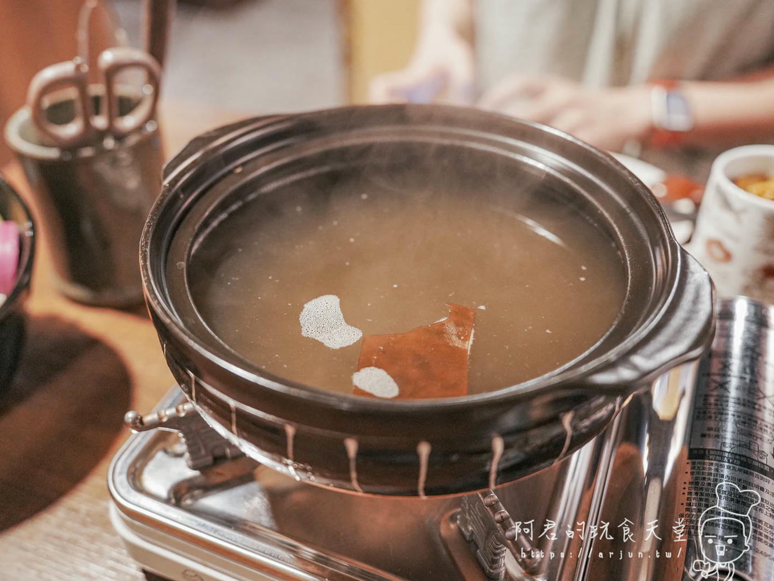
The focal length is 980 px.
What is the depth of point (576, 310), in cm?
55.5
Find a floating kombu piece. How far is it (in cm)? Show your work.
Position in the image: (423, 357)
Edges: (353, 376), (472, 341)
Span in pixels = sqrt((472 - 353)^2 + (376 - 341)^2) = 124 px
Actual span: about 6.6 cm
Distance = focal length * actual span / span in pixels = 980 * 6.6 / 124 = 52.2 cm
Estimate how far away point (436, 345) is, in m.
0.529
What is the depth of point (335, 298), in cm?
56.8
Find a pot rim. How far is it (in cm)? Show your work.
Position in the image: (428, 405)
Edges: (140, 266), (711, 326)
Span in pixels = sqrt((711 - 140)^2 + (326 - 266)^2) = 574 px
Actual span: about 26.8 cm
Distance = focal length * actual span / span in pixels = 980 * 26.8 / 574 = 45.8 cm
